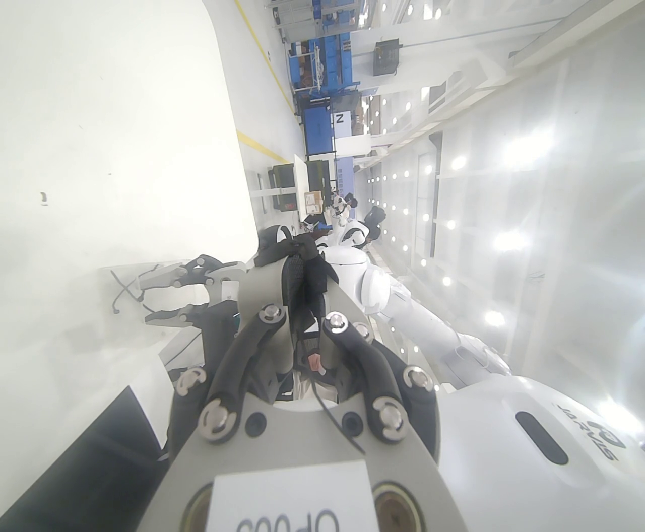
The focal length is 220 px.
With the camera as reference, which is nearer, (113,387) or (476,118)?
(113,387)

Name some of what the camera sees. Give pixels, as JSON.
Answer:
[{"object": "fine black strand", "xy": [333, 419]}]

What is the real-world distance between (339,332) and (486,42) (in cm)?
695.8

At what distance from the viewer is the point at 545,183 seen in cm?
381.1

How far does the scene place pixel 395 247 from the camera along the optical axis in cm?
674.9

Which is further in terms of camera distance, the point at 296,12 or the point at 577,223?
the point at 296,12

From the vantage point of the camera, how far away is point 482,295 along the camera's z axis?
15.603ft

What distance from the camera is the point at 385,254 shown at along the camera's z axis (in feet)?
22.442

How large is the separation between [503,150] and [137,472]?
20.732 feet

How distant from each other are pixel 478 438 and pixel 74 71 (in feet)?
2.261

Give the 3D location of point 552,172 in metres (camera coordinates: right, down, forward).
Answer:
(4.022, -1.530, 3.729)

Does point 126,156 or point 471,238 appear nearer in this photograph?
point 126,156

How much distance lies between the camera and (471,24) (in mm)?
4255

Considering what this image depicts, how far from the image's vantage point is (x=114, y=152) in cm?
26.9

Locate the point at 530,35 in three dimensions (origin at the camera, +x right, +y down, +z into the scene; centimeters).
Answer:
(404.3, -420.0, 411.3)

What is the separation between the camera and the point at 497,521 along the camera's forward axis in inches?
10.42

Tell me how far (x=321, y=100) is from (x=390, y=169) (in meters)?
2.627

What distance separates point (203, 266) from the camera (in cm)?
26.2
